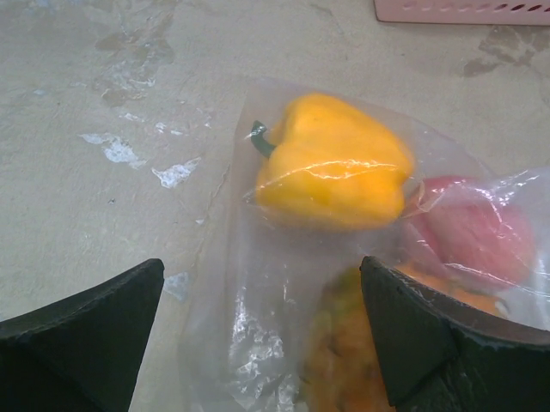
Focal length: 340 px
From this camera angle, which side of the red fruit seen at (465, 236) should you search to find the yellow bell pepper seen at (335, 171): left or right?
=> left
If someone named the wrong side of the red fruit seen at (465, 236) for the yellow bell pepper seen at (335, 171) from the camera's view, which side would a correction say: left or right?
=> left
